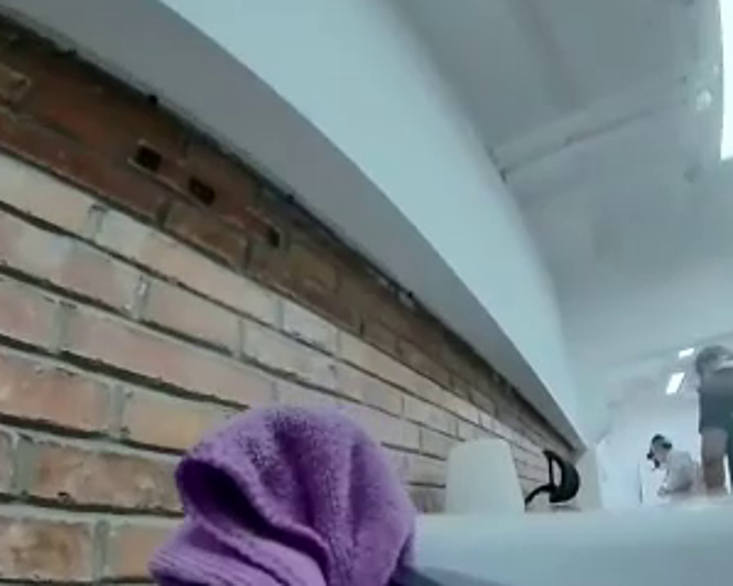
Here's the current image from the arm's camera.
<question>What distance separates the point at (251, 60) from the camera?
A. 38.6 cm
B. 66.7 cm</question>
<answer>A.</answer>
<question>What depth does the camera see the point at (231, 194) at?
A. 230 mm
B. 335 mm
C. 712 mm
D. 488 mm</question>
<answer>D.</answer>
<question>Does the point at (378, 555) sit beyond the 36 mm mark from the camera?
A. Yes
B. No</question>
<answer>A.</answer>
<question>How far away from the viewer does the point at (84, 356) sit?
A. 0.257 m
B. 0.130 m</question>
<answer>A.</answer>
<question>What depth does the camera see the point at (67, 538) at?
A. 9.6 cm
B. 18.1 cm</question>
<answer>B.</answer>
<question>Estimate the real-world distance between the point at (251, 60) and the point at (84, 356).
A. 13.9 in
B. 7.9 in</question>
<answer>A.</answer>
